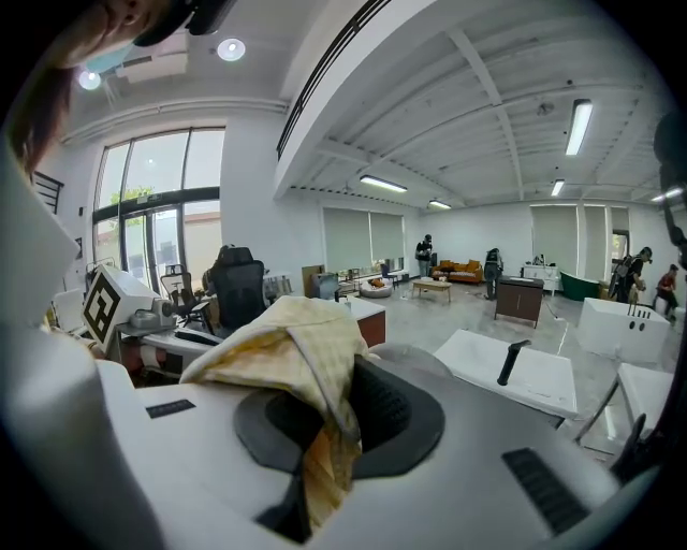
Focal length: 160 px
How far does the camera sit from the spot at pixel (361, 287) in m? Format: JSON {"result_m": 4.51}
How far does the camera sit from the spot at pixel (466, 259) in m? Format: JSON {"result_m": 4.69}
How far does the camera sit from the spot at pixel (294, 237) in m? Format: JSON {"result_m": 3.70}
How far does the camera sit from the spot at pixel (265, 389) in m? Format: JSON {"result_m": 0.06}
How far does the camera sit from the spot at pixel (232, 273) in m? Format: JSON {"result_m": 1.36}
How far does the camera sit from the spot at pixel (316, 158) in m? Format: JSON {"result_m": 2.37}
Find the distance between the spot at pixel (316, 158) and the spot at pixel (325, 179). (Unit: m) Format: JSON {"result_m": 0.92}
